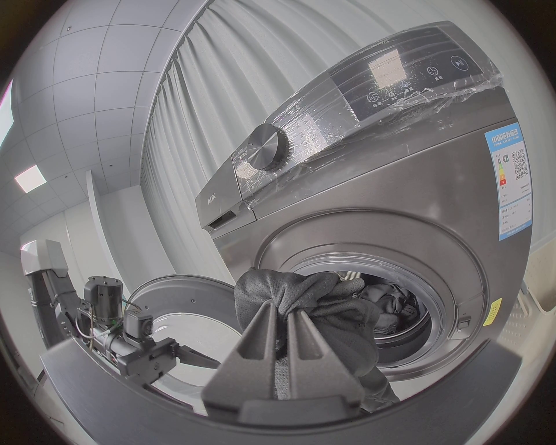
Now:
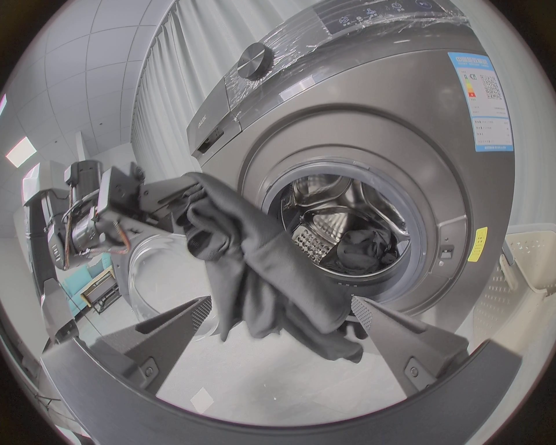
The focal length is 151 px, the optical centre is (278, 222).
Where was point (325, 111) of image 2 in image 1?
[347, 212]
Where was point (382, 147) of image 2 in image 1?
[406, 246]
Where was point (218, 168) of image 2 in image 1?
[232, 246]
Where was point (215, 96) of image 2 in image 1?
[223, 177]
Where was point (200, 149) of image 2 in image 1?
[211, 225]
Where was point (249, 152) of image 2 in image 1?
[265, 240]
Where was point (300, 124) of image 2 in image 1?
[319, 221]
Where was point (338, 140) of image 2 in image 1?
[361, 239]
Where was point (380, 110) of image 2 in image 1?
[408, 213]
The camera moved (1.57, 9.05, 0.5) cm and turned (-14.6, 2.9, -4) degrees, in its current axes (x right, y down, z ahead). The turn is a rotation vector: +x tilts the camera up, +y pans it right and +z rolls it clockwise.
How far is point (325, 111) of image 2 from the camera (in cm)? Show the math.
In image 1: (347, 212)
Lens distortion: too large to triangulate
Depth by eye ≈ 15.9 cm
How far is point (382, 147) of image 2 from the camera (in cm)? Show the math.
In image 1: (406, 246)
Lens distortion: too large to triangulate
Depth by eye ≈ 14.7 cm
